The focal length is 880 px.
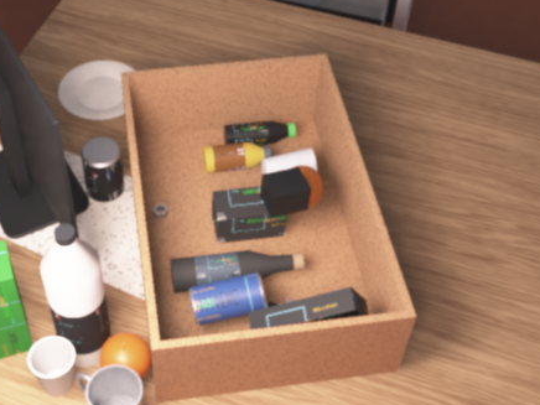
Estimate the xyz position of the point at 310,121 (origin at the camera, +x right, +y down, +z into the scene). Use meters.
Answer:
(0.084, -0.167, 1.827)

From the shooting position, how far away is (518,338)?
1.533 m

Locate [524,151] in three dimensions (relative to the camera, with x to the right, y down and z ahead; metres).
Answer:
(0.516, -0.104, 1.812)

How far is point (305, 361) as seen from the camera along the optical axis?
1.392 metres

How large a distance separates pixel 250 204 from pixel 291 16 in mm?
643

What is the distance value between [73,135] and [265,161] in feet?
1.349

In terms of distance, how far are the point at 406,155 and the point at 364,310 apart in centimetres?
46.7

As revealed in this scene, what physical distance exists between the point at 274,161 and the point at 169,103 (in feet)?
0.808

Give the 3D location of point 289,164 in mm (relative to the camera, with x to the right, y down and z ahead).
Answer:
(36, -72, 1651)

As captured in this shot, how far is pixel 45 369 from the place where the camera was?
4.641 feet

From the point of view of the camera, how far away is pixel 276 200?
1.478 meters

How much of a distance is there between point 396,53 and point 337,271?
62.3cm

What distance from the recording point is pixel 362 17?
2.820m

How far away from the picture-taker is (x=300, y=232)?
1644 mm

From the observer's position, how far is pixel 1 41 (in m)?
1.336

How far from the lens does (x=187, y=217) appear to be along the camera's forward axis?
1650mm

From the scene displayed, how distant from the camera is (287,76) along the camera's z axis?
1722 millimetres
